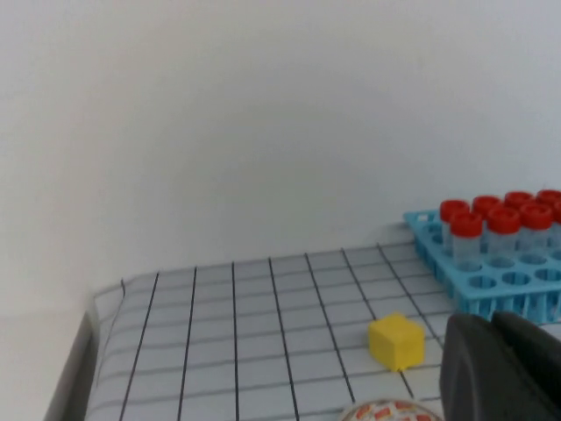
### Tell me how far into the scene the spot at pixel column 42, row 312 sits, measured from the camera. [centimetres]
Close to 73.5 centimetres.

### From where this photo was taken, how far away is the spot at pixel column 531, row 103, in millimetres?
672 millimetres from the camera.

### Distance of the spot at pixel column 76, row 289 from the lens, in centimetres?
The spot at pixel column 76, row 289 sits about 73.2 centimetres away.

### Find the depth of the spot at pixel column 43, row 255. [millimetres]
Its depth is about 706 millimetres.

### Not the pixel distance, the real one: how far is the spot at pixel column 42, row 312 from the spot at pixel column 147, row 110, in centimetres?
Around 32.1 centimetres, point to point.

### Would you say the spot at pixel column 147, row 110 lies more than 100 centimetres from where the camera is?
nope

